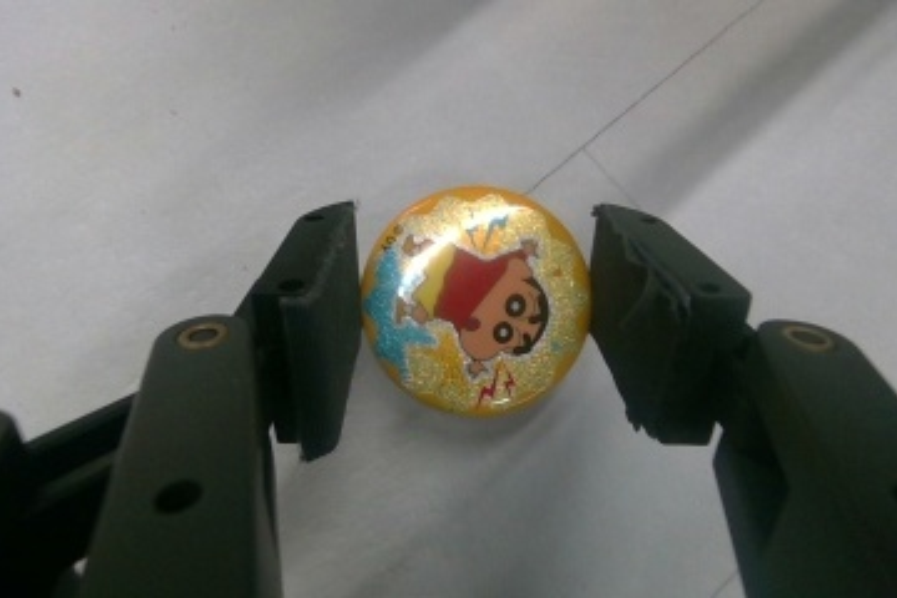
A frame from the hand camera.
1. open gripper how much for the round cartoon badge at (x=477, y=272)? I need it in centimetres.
4.1 centimeters
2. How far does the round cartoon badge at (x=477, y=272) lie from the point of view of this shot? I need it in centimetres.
9.4 centimeters
